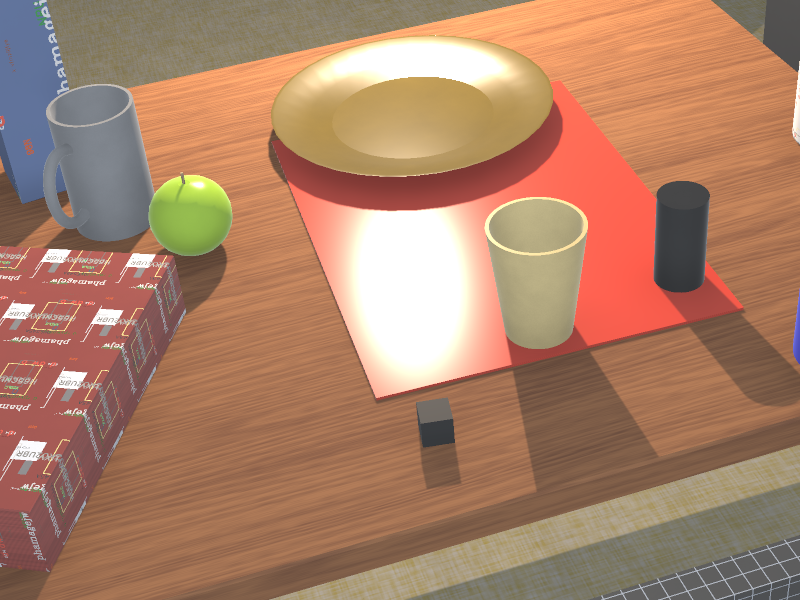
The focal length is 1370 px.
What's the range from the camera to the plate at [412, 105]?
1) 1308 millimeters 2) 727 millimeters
1
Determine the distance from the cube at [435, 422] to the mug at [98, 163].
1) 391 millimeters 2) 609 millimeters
1
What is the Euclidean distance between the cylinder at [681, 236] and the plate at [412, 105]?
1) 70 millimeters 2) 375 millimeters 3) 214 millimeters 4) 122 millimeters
2
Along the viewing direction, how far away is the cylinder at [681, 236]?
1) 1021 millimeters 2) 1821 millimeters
1
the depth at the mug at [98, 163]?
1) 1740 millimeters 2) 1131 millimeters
2
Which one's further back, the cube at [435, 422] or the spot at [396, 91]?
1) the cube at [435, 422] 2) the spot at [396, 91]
2
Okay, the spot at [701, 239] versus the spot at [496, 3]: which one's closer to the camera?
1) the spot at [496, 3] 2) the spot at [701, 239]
2
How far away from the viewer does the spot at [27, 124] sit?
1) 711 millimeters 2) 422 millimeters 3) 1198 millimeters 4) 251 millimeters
3
